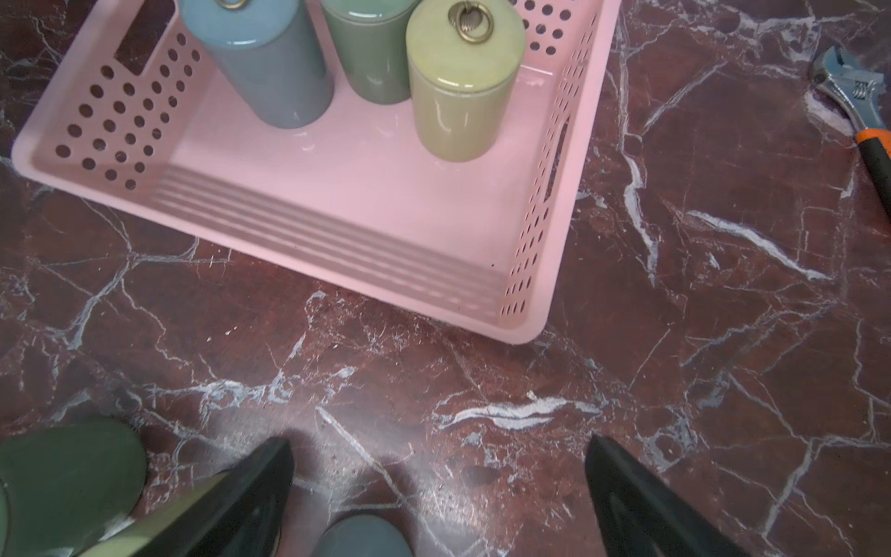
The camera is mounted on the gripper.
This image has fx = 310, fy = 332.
Q1. If the image were mirrored left-to-right, which side would the light blue tea canister at [258, 37] be on relative to the yellow-green canister at [465, 39], right or left?
[A] right [B] left
A1. [A]

Q2. With the photo rotated by two full turns, is the light blue tea canister at [258, 37] to the right or left of the yellow-green canister at [465, 39]?
[A] left [B] right
A2. [A]

